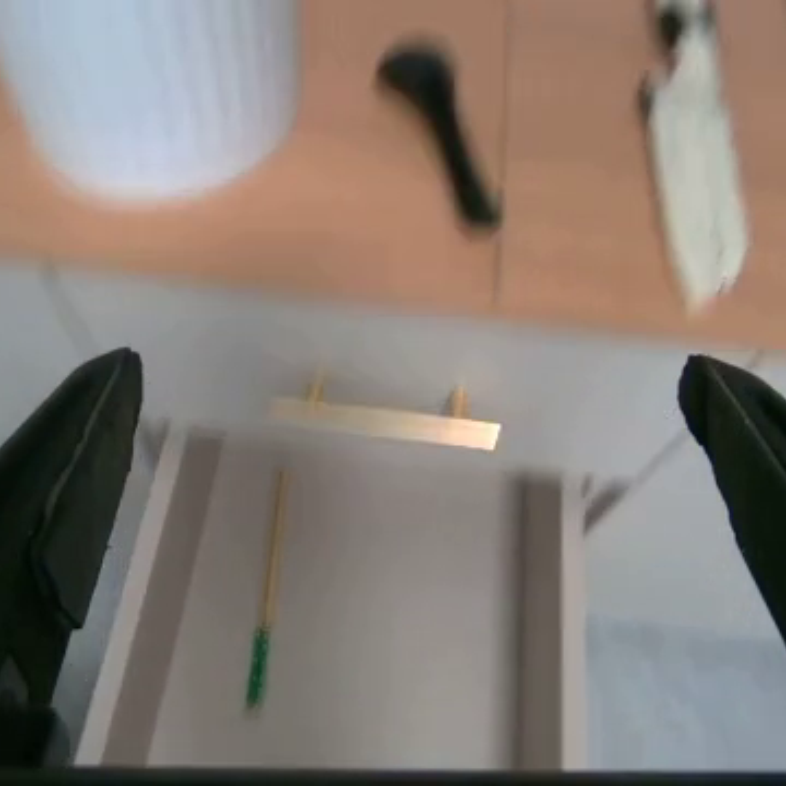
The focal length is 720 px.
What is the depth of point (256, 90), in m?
0.364
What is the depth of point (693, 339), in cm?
35.3
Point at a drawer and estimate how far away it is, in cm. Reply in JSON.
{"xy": [426, 640], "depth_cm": 67.7}
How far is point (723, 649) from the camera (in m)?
1.015
